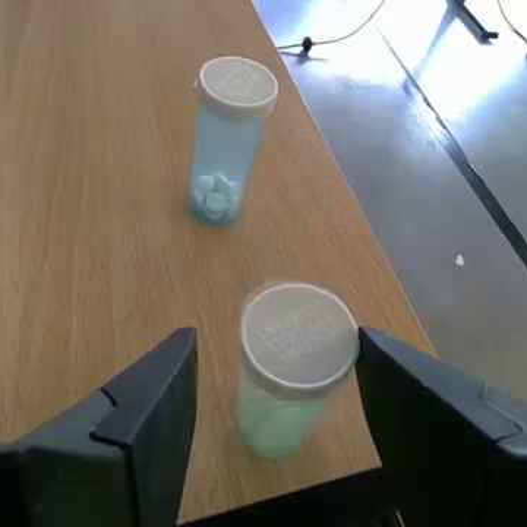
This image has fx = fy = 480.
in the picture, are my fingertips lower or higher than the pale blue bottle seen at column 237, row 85 lower
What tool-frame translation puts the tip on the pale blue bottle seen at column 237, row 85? left by 1.1 centimetres, then up by 5.6 centimetres, then forward by 6.4 centimetres
